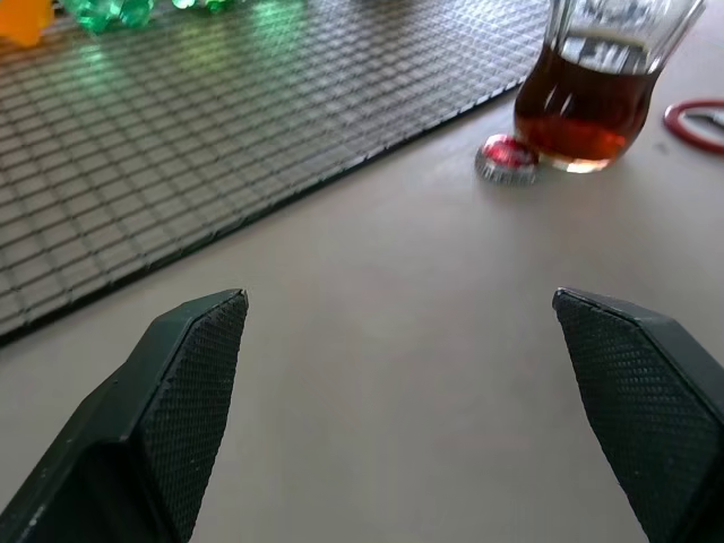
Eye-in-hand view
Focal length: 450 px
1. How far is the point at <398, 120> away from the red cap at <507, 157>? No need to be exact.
5 cm
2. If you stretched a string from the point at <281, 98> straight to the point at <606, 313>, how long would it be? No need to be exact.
19 cm
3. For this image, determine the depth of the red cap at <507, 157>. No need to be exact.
20 cm
